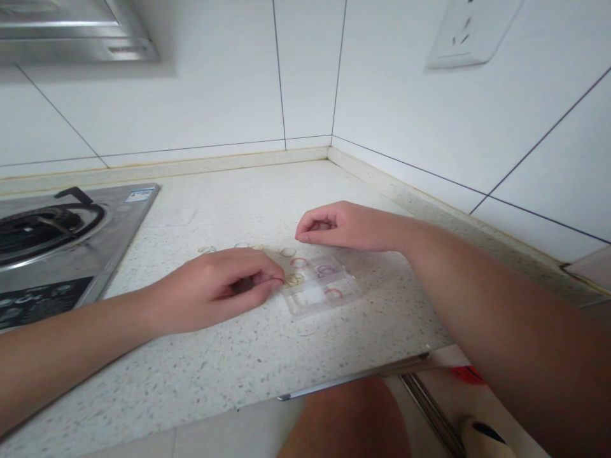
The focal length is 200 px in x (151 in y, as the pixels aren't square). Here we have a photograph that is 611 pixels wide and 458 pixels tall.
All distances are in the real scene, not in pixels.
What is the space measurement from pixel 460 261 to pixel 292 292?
0.523 ft

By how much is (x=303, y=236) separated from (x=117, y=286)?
23.9cm

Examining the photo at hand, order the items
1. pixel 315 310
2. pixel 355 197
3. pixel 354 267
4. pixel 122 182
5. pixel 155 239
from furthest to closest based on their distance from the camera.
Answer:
1. pixel 122 182
2. pixel 355 197
3. pixel 155 239
4. pixel 354 267
5. pixel 315 310

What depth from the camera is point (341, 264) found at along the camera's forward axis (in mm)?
254

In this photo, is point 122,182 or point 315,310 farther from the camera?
point 122,182

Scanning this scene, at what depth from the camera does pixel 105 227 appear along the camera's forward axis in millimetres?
308

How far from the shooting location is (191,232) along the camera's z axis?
0.31m

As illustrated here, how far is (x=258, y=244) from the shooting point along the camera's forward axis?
285 millimetres

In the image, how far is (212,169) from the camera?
51.4 centimetres

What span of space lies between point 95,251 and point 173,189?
0.787 feet

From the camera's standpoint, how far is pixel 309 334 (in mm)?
186

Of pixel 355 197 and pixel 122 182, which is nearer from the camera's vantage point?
pixel 355 197

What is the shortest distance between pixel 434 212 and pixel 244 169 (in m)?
0.46

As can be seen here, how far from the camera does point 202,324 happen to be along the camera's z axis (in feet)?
0.52

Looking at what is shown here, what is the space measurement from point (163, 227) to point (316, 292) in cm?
28.8

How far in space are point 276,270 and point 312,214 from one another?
0.323ft

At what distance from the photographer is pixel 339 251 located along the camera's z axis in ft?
0.90

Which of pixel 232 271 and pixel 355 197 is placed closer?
pixel 232 271

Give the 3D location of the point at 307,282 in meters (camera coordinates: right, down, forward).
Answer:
(0.002, 0.082, 0.230)

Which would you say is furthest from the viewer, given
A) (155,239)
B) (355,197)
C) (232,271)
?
(355,197)

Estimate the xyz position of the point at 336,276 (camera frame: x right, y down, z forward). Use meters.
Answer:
(0.036, 0.074, 0.238)

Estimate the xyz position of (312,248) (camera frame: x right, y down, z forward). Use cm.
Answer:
(0.9, 3.6, 27.9)

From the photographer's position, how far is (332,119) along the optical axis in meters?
0.53
